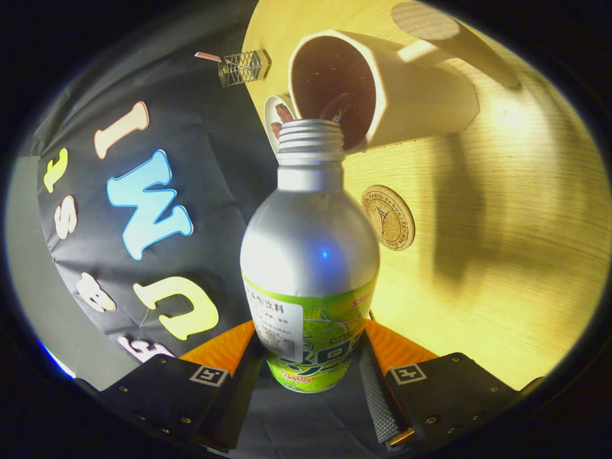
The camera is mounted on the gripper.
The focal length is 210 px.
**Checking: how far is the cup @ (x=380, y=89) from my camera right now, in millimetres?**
45 millimetres

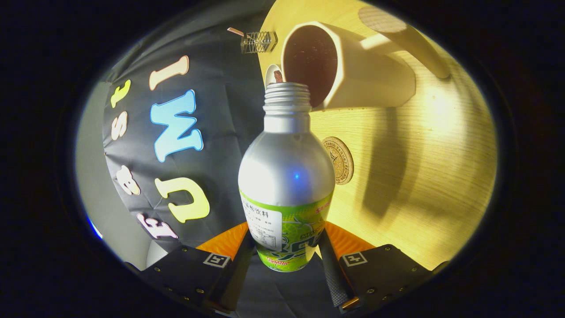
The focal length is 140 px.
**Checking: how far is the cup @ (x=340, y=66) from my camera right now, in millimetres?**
41 millimetres

